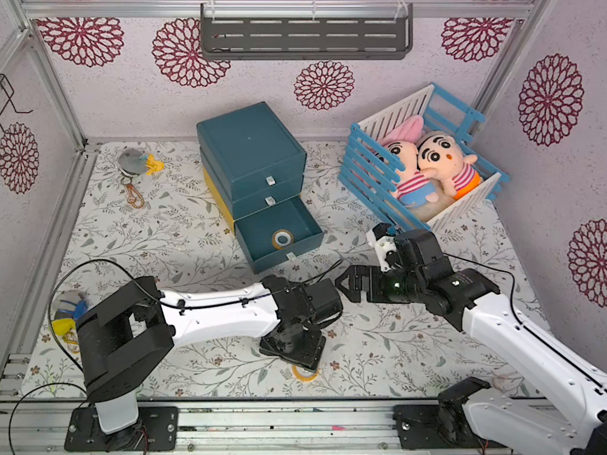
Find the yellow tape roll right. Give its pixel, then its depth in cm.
(281, 239), 101.2 cm
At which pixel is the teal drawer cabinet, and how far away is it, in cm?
(254, 167), 86.9 cm
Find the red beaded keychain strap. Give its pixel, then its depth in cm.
(134, 197), 110.4 cm
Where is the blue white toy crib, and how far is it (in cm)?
(412, 161), 98.8 cm
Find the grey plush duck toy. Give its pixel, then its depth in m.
(132, 159), 1.099 m
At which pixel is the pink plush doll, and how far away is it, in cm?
(413, 186), 98.1 cm
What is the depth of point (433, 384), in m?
0.809
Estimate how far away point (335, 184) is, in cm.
113.7
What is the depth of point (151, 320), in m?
0.485
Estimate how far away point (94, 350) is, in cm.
46.4
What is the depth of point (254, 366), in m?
0.833
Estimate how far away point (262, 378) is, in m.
0.816
